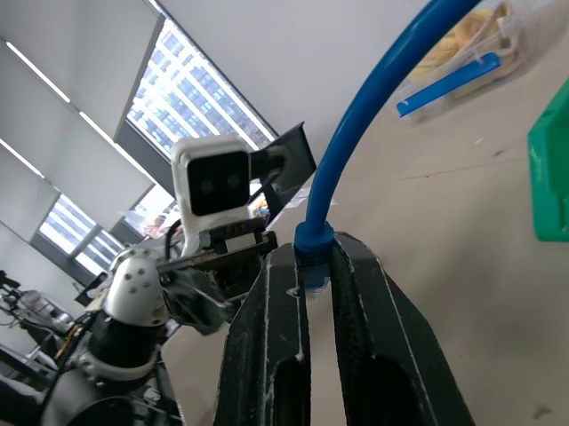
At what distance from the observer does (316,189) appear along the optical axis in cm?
8.3

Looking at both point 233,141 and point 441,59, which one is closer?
point 233,141

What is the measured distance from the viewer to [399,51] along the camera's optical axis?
0.211 ft

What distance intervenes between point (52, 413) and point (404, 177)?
1.408 feet

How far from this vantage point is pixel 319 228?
0.292 ft

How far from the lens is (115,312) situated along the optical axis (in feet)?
0.949

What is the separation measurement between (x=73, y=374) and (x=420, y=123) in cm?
53.1

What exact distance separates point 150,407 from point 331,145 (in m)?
0.327

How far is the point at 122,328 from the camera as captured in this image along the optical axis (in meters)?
0.292

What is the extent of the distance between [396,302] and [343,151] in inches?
1.27

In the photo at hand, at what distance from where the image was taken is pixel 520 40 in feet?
1.394

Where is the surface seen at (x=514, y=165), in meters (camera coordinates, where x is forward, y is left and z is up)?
(0.309, -0.209, 0.042)

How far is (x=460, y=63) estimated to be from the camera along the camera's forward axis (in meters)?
0.451

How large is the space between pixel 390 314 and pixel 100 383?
1.008 feet

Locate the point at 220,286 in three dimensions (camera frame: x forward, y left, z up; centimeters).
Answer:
(21.0, 3.5, -4.4)

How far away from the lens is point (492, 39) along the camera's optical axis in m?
0.419

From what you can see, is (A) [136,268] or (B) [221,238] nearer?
(B) [221,238]

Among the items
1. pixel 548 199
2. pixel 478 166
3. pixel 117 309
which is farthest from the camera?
pixel 478 166

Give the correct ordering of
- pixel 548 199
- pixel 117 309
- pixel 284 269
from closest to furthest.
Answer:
1. pixel 284 269
2. pixel 548 199
3. pixel 117 309

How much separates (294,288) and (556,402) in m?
0.169

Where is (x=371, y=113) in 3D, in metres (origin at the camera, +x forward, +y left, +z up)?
(0.070, -0.018, 0.020)

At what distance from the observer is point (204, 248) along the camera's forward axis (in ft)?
0.721

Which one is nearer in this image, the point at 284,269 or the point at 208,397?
the point at 284,269
